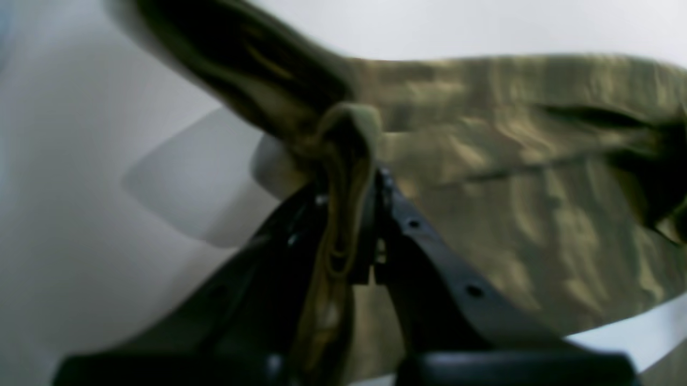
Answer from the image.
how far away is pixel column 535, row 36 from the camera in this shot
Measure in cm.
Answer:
23.5 centimeters
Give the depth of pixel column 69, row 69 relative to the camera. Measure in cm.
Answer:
18.3 centimeters
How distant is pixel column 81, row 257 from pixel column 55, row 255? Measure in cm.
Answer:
1.4 centimeters
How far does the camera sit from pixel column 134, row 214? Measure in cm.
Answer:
17.4 centimeters
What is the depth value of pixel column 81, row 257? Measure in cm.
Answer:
16.5 centimeters
